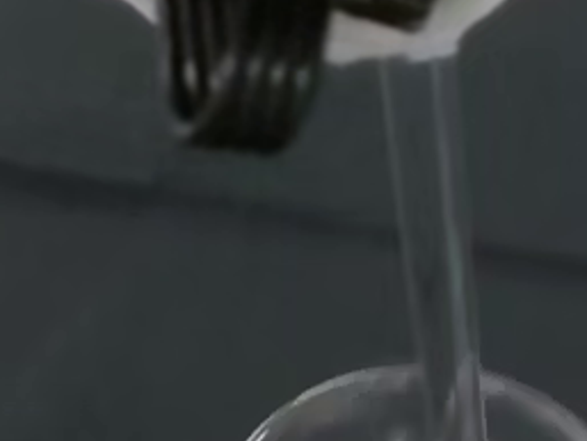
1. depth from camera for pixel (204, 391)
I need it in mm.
It's roughly 407 millimetres from the lens.
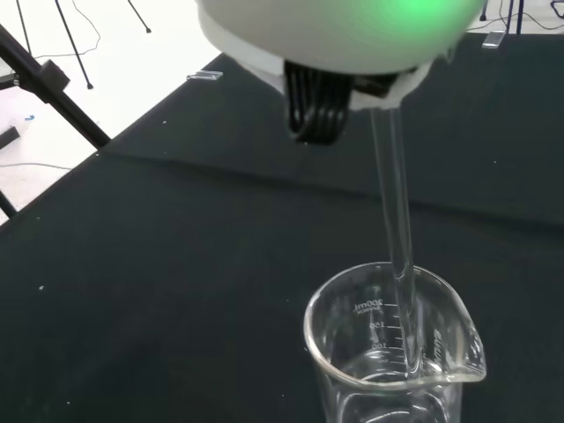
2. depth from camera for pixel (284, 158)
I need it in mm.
It's roughly 513 millimetres from the lens.
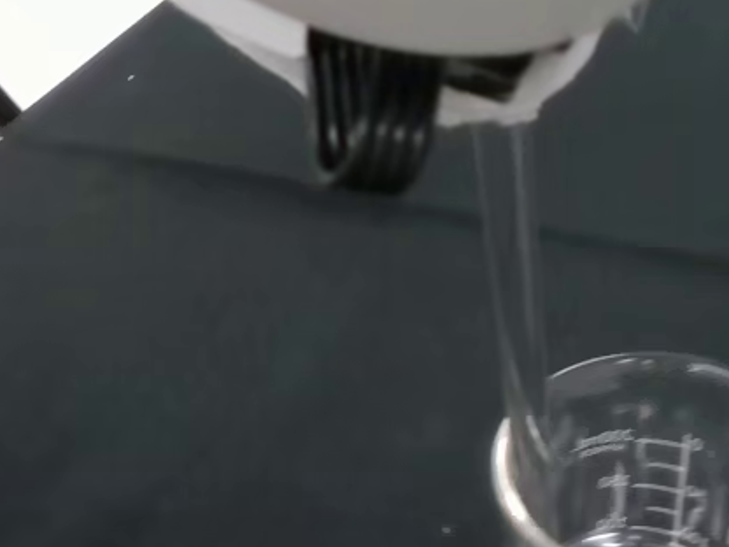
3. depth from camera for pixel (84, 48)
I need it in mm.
It's roughly 2249 millimetres from the lens.
